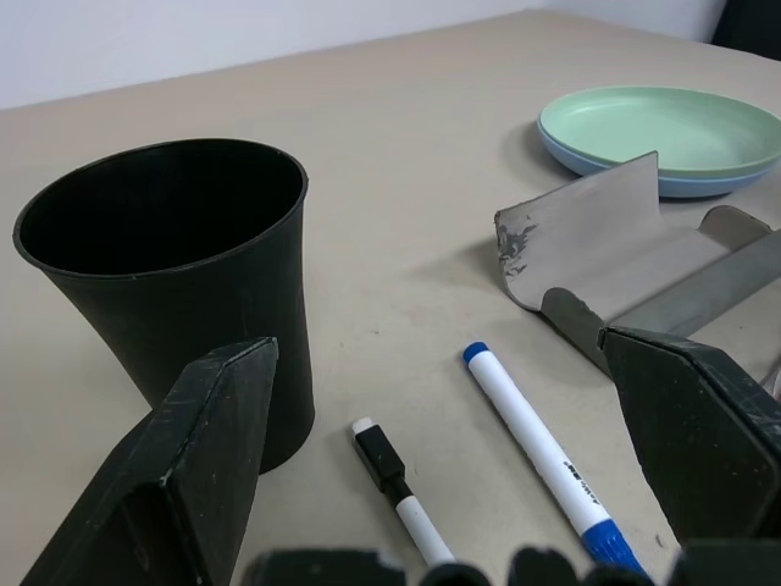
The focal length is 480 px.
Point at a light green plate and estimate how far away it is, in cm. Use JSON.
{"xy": [705, 134], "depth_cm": 42.5}
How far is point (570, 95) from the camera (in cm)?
45.1
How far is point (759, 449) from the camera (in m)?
0.06
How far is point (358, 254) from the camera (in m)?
0.31
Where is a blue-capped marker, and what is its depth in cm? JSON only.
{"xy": [605, 543], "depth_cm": 17.0}
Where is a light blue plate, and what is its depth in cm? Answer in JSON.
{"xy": [671, 186], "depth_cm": 34.0}
